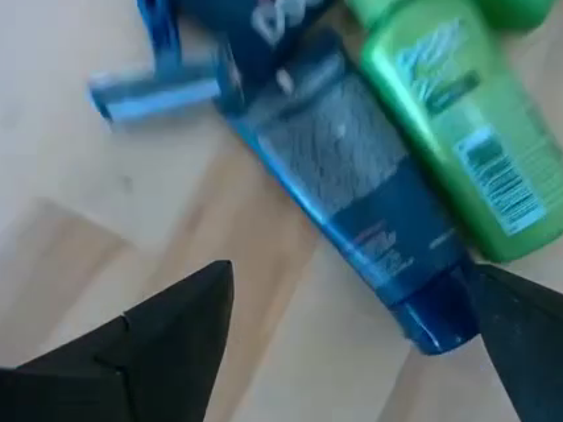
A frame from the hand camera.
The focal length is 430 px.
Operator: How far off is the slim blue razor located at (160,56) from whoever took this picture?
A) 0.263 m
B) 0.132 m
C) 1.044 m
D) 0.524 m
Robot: B) 0.132 m
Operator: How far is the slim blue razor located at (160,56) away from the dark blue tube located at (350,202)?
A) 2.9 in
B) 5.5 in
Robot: A) 2.9 in
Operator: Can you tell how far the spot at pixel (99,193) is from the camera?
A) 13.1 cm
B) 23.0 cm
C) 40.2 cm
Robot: A) 13.1 cm
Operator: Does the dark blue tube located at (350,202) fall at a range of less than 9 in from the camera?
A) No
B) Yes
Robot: B) Yes
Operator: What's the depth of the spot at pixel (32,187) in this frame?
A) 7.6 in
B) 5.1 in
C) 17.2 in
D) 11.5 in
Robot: B) 5.1 in
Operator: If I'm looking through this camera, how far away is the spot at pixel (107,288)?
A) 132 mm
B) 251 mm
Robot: A) 132 mm
